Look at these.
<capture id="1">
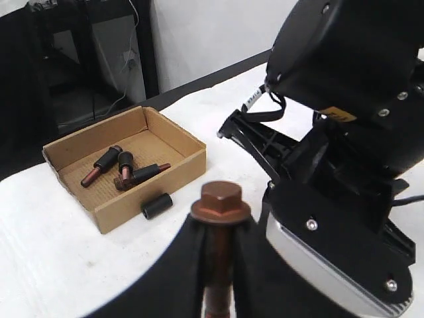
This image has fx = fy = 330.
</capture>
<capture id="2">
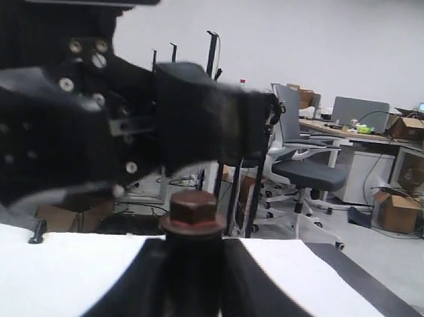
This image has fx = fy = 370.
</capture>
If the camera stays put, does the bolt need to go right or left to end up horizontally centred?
right
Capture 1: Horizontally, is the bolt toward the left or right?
right
